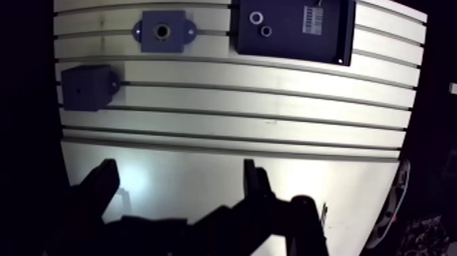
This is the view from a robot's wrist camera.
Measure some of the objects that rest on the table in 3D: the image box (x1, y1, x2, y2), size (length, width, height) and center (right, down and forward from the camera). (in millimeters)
1. blue mounting block: [132, 11, 197, 53], [115, 71, 30], [-115, -171, 430] mm

